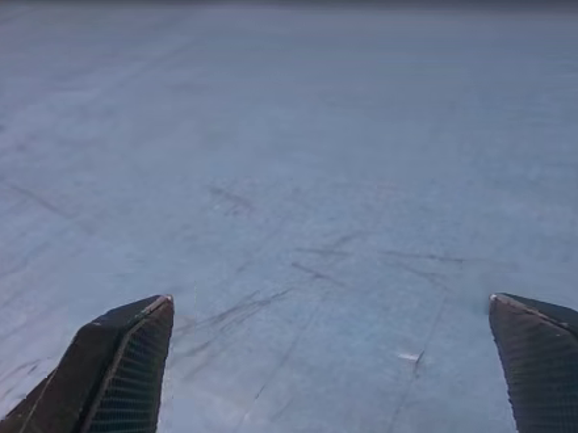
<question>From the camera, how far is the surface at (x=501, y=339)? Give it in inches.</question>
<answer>3.8 inches.</answer>
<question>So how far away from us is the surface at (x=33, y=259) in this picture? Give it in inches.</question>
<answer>8.4 inches.</answer>
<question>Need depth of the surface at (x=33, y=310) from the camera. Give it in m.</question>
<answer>0.188 meters.</answer>
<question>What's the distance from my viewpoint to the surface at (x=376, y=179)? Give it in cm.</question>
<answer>23.8 centimeters.</answer>
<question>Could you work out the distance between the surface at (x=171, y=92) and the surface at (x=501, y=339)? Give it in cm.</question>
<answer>29.8 centimeters.</answer>
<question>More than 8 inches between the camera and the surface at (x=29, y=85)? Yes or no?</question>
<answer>Yes.</answer>
